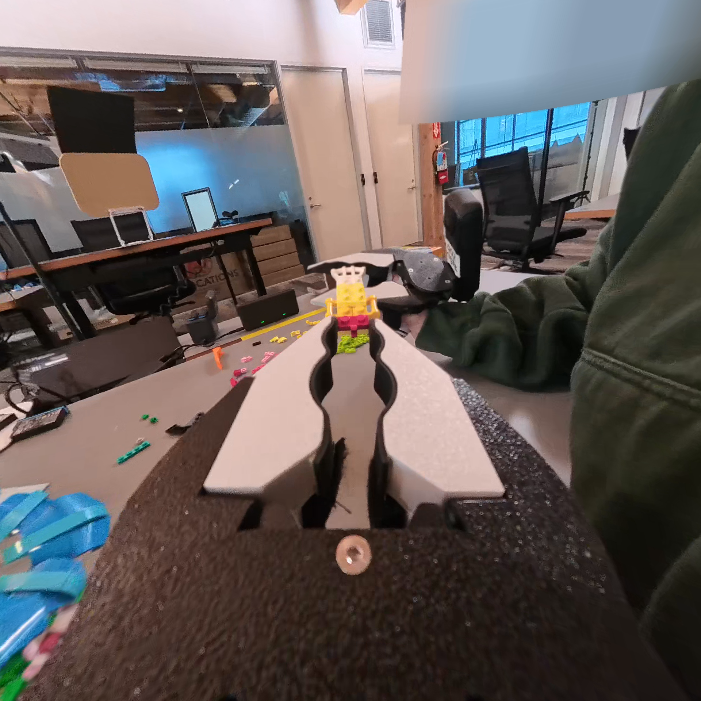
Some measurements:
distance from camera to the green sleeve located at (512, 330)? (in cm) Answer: Approx. 32.7 centimetres.
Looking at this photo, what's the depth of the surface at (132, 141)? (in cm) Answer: Approx. 131.8 centimetres.
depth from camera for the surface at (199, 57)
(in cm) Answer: Approx. 299.8 centimetres.
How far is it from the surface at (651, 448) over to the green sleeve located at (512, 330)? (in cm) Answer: Approx. 20.6 centimetres.
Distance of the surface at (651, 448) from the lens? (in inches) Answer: Approx. 5.4 inches.
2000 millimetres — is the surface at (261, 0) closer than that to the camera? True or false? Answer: False.
